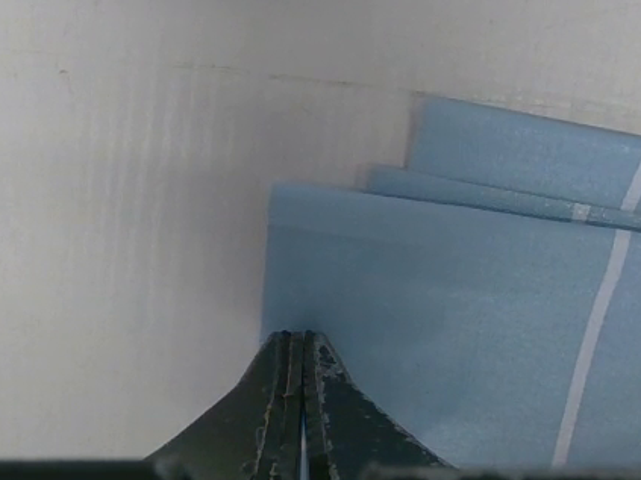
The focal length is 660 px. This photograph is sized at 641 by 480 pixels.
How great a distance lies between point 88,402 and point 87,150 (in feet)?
0.206

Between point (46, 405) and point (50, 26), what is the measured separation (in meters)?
0.092

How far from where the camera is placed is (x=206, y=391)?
0.522 feet

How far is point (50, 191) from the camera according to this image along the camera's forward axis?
153 millimetres

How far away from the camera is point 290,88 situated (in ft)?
0.468

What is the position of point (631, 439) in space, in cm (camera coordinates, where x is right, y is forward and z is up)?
(7.0, 14.8, -4.5)

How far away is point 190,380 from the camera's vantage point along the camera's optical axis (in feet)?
0.522

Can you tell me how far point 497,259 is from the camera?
0.465 ft

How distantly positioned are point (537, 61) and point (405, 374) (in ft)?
0.240

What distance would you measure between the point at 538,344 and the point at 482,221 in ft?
0.101

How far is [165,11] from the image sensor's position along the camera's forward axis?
0.466ft

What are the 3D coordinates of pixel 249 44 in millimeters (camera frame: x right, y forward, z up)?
(-15, 142, 42)

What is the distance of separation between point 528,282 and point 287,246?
0.053 m

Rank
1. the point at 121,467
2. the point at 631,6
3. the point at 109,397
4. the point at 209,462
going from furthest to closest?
1. the point at 109,397
2. the point at 631,6
3. the point at 209,462
4. the point at 121,467

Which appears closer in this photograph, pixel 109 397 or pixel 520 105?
pixel 520 105

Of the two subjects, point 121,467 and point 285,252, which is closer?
point 121,467

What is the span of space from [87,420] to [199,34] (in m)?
0.098

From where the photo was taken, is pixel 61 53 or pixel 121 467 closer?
pixel 121 467

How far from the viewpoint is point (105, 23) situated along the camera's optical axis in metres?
0.144

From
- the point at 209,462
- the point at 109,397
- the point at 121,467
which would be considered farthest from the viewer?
the point at 109,397

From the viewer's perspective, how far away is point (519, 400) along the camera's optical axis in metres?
0.149

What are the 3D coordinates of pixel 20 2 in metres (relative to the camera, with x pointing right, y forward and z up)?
(-0.066, 0.145, 0.052)

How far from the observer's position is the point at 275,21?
140 millimetres
